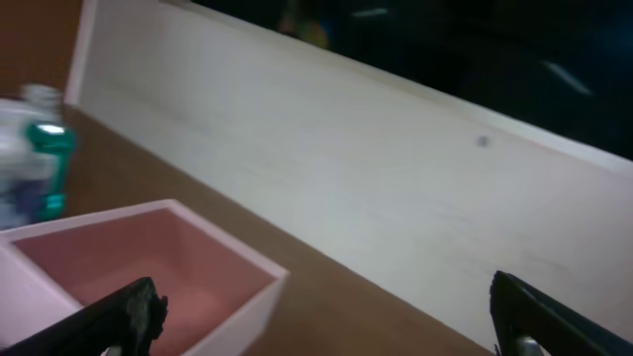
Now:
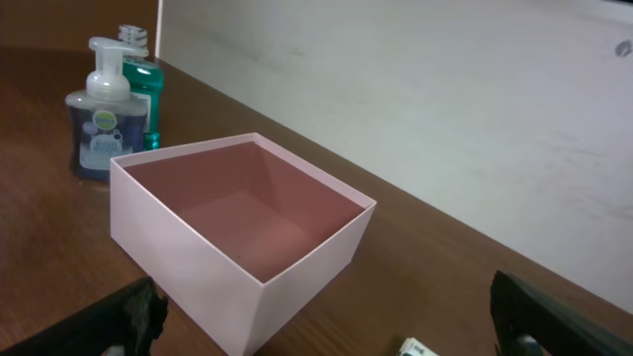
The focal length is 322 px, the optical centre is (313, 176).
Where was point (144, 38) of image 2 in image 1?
[56, 98]
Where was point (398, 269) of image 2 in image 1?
[308, 336]
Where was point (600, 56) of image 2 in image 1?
[469, 146]
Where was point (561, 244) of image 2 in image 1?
[452, 302]
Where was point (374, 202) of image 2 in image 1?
[287, 272]
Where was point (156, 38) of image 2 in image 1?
[72, 84]
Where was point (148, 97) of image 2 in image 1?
[55, 157]
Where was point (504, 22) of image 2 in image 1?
[401, 111]
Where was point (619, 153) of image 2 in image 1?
[488, 224]
